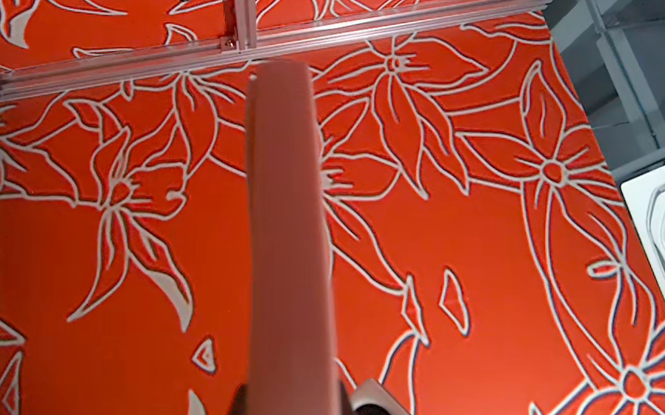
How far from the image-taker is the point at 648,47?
274.2 cm

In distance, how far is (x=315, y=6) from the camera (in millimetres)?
774

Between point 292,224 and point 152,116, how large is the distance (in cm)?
77.9

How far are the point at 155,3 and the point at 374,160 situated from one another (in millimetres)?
407

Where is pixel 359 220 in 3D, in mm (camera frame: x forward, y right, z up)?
(793, 38, -12)

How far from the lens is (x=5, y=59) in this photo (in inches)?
27.40

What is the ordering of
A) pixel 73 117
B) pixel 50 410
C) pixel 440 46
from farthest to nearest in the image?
pixel 440 46 → pixel 73 117 → pixel 50 410

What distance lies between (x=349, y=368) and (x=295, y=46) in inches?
18.91

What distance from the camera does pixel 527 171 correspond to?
0.842m

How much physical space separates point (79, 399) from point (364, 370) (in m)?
0.396

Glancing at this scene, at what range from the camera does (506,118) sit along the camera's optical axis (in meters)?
0.857

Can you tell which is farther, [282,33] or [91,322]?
[282,33]

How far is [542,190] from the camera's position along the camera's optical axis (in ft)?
2.750

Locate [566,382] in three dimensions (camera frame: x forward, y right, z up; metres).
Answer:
(0.784, 0.320, -0.220)

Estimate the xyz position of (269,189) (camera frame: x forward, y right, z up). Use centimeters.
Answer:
(7.7, -1.0, 0.3)

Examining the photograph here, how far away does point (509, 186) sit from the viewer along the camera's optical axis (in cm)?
83.3

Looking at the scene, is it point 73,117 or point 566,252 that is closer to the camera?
point 73,117

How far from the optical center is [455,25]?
88.1cm

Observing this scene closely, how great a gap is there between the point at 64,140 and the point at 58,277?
0.201 meters

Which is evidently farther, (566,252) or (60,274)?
(566,252)

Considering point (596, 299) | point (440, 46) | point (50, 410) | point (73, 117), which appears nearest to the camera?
point (50, 410)

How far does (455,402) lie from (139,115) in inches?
24.35

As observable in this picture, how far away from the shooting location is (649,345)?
0.809 m
